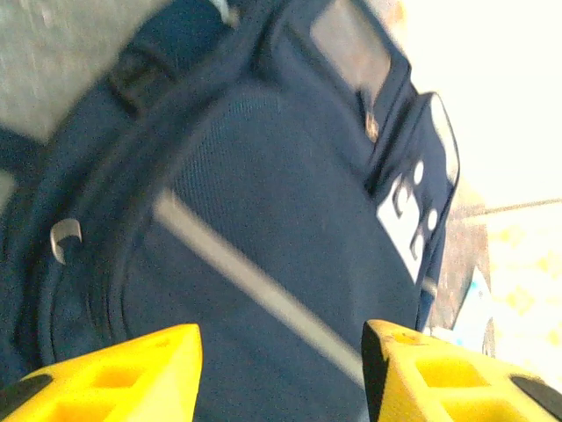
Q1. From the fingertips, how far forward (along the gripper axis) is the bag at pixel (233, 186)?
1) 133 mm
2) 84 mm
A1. 2

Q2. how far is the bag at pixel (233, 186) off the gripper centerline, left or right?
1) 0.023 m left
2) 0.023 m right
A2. 1

